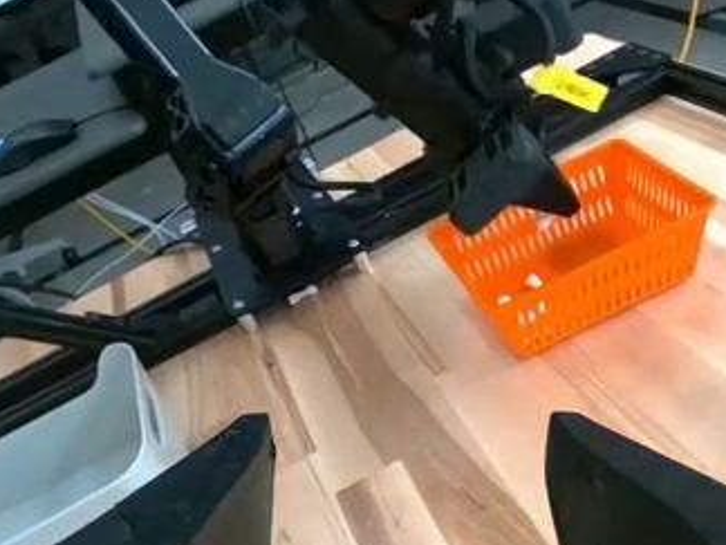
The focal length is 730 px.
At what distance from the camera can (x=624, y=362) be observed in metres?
0.429

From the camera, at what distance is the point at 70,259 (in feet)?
9.695

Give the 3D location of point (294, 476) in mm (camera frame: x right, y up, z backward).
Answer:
(-43, -128, -450)

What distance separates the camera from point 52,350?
67.5 centimetres

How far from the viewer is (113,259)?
2815 mm

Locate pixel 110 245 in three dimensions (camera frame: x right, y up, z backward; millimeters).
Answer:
(-1009, 106, -2895)

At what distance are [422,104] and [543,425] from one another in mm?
193

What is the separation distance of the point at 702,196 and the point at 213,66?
13.27 inches

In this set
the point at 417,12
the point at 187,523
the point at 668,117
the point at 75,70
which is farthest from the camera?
the point at 75,70

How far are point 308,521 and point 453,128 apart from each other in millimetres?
241

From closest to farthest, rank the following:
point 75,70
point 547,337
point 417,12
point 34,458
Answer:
1. point 417,12
2. point 547,337
3. point 34,458
4. point 75,70

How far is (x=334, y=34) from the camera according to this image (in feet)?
1.270

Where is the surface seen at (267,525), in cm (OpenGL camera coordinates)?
(-1.3, -3.4, -9.5)

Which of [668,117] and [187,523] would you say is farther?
[668,117]

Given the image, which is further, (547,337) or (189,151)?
(189,151)

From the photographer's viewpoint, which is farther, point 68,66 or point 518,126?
point 68,66

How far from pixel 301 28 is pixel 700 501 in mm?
359

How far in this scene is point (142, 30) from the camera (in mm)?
513

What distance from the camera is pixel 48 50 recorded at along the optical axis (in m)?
2.872

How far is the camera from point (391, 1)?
0.362 meters

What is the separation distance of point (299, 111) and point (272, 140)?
2.779 m

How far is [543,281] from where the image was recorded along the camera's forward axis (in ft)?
1.697

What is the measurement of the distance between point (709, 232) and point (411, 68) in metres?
0.243
